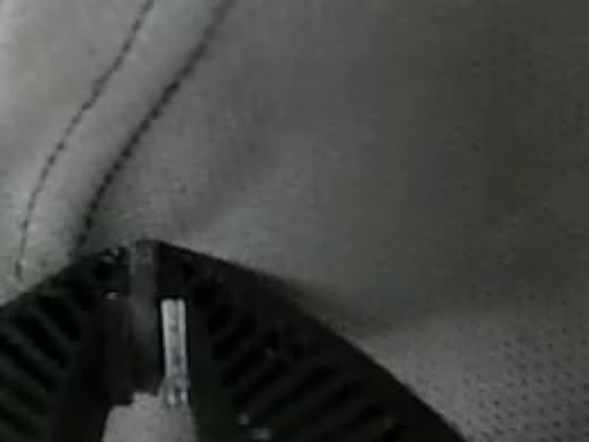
Query: Find the distance between the spot at pixel (538, 41) and the camera. (in cm) Roughly is fine.
Result: 10
Query: Estimate depth: the spot at pixel (442, 103). (in cm) Roughly is fine.
Result: 10
Query: Estimate the distance from the camera to the spot at pixel (372, 252). (in cm) Roughly is fine.
Result: 11
Query: distance between the spot at pixel (372, 252) and the spot at pixel (325, 60)? (in cm) Roughly is fine.
Result: 2
Query: What depth does the camera see the spot at pixel (180, 311) at? (in cm) Roughly is fine.
Result: 11
Query: distance from camera to the spot at pixel (325, 60)? (in cm) Roughly is fine.
Result: 10
Query: Straight-line distance, the spot at pixel (180, 311) to the spot at pixel (538, 41)? (in cm) Roughly is fine.
Result: 5
